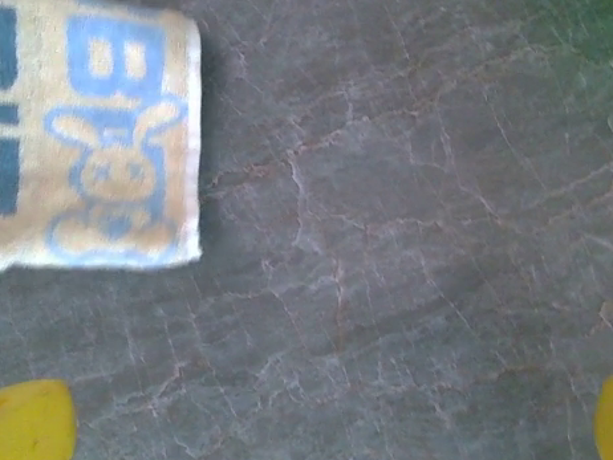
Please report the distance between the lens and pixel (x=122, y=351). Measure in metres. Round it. 0.26 m or so.
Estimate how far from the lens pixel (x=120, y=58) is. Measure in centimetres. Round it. Approximately 24 cm.
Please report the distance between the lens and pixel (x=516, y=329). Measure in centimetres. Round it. Close to 21 cm.
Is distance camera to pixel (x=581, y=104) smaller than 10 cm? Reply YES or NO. NO
